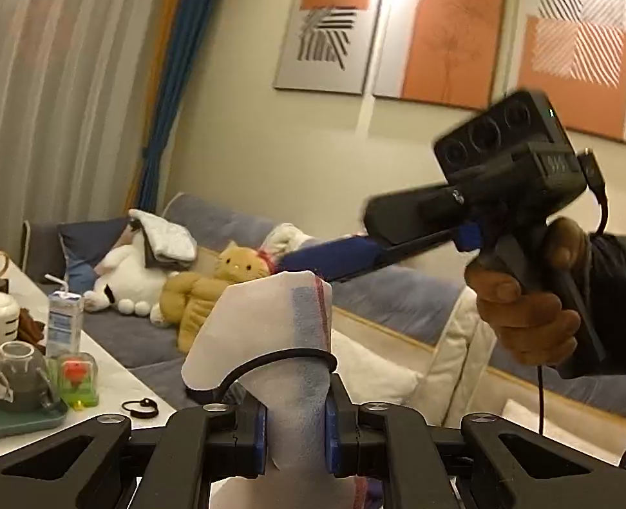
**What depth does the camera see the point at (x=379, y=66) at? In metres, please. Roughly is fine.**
1.99 metres

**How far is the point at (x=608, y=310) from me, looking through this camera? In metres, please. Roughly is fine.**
0.32 metres

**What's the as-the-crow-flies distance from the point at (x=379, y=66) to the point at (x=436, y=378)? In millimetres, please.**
1321 millimetres

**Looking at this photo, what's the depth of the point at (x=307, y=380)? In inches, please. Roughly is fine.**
5 inches

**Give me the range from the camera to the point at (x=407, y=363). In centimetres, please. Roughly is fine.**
151 centimetres

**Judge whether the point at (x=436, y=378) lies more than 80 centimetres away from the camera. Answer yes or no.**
yes

